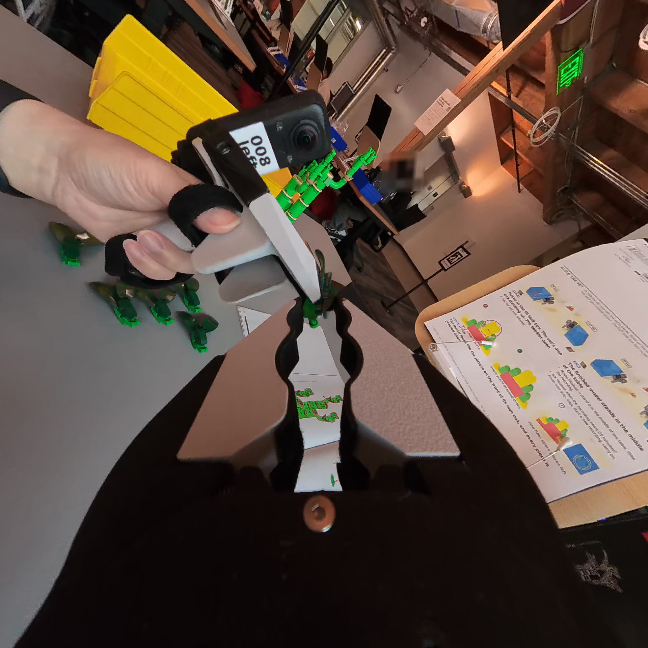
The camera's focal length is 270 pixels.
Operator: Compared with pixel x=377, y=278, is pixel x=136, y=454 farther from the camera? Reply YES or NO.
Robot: NO
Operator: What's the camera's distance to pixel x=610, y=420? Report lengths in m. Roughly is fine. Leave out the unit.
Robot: 0.4
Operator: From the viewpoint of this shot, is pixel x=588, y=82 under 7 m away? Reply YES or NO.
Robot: YES
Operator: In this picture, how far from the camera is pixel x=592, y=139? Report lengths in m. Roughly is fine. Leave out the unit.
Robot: 4.1
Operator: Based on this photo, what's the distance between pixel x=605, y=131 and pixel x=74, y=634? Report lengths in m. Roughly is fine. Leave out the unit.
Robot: 6.2
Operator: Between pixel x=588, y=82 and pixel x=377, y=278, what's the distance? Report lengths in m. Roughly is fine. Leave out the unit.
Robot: 3.3
